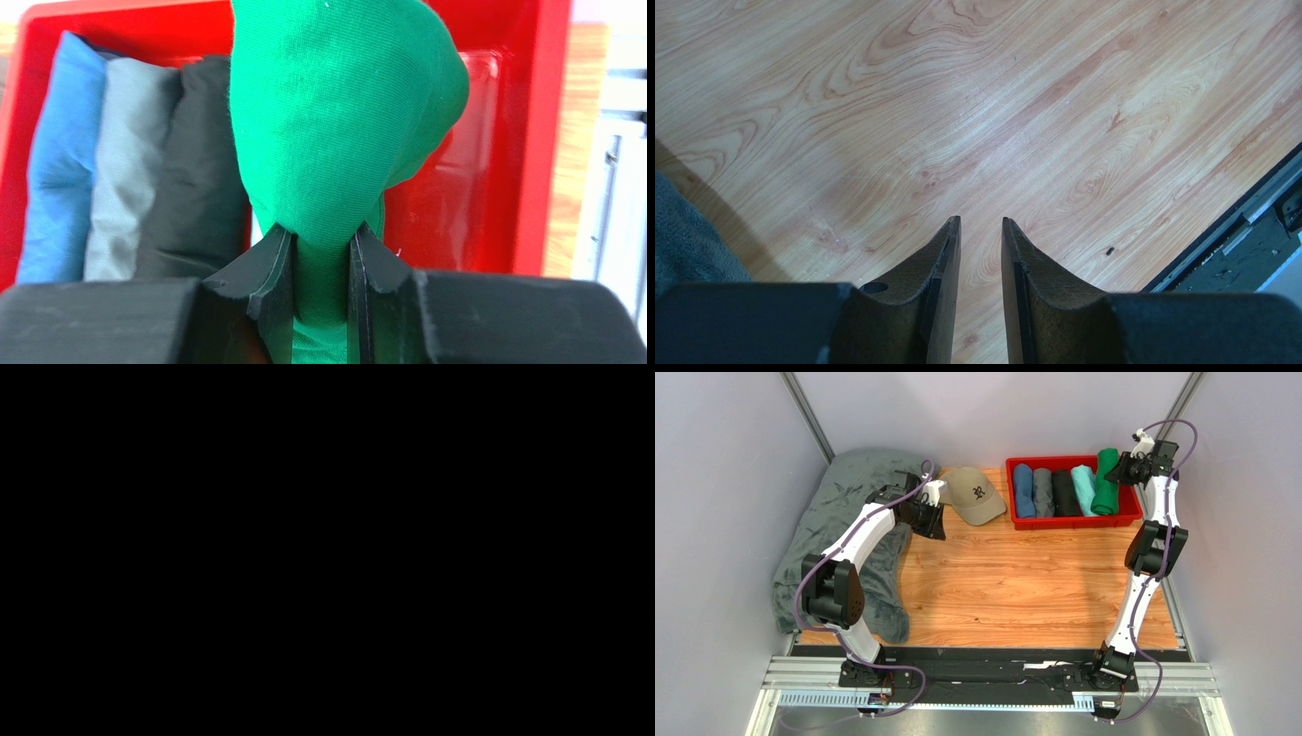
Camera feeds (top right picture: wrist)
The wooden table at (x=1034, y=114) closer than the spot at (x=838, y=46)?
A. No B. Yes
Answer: A
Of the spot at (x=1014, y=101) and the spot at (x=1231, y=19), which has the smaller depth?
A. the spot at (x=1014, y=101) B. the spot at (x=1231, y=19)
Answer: A
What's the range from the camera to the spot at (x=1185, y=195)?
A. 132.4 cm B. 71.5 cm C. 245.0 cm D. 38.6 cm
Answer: D
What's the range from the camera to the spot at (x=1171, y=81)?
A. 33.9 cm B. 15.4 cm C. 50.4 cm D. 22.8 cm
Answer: A
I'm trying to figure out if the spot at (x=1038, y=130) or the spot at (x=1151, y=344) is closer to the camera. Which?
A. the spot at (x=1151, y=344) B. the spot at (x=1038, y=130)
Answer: A
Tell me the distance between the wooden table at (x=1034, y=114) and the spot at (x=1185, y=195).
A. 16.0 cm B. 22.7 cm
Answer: B
